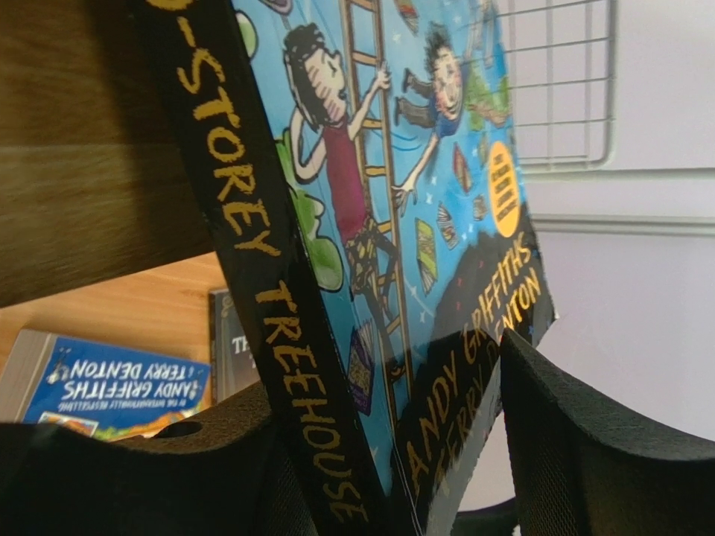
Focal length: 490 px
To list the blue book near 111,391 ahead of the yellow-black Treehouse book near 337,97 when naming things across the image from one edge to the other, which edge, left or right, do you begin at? Left
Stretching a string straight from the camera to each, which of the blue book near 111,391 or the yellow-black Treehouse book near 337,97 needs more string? The blue book
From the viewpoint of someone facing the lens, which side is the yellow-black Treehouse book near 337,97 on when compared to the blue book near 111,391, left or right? Left
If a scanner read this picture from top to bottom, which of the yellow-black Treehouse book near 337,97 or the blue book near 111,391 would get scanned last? The blue book
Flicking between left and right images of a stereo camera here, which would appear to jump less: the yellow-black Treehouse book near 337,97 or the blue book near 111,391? The blue book
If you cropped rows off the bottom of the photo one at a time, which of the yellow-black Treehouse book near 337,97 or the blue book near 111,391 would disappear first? The blue book
